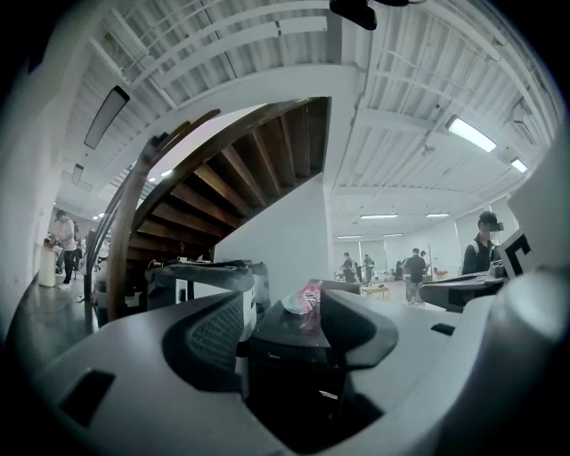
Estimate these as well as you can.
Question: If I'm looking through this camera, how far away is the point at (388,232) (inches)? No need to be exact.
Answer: Roughly 163 in.

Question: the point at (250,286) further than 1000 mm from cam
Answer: no

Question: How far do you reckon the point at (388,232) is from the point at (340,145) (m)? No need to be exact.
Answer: About 4.28 m, straight-line.

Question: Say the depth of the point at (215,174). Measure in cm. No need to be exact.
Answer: The point at (215,174) sits about 123 cm away.

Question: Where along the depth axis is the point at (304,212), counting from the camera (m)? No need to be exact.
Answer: The camera is 2.09 m from the point at (304,212).

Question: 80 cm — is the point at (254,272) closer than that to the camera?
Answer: no

